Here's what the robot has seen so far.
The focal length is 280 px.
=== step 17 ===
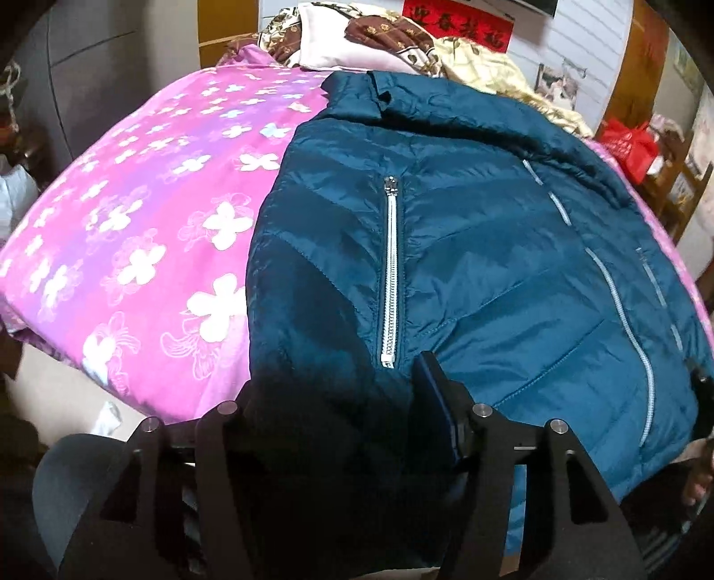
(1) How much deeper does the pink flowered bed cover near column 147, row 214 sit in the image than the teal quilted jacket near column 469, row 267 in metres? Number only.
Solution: 0.038
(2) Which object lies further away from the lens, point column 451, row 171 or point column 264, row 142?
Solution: point column 264, row 142
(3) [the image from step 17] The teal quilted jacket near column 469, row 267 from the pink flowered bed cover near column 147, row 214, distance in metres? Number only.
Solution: 0.255
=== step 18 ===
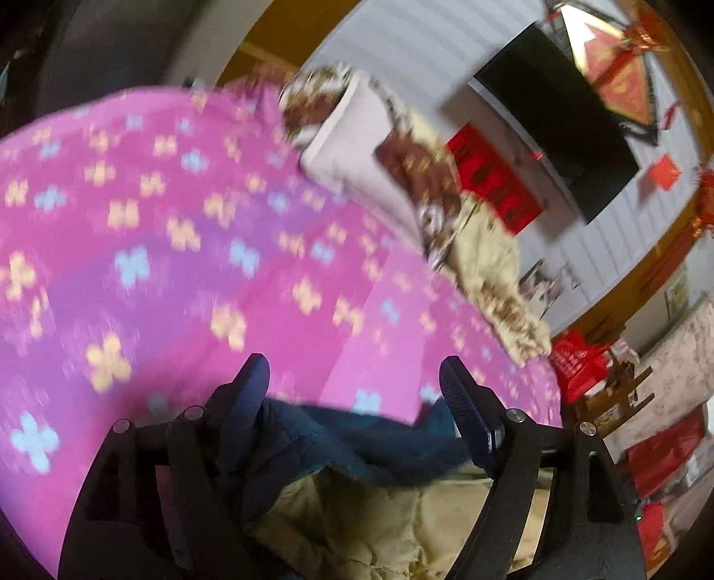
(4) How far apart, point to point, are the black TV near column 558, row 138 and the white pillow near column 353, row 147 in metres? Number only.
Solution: 0.785
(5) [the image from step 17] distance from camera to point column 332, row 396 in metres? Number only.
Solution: 0.098
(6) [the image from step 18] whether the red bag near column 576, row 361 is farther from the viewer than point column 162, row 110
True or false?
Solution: True.
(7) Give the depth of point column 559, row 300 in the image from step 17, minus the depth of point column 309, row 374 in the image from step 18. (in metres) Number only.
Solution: -0.115
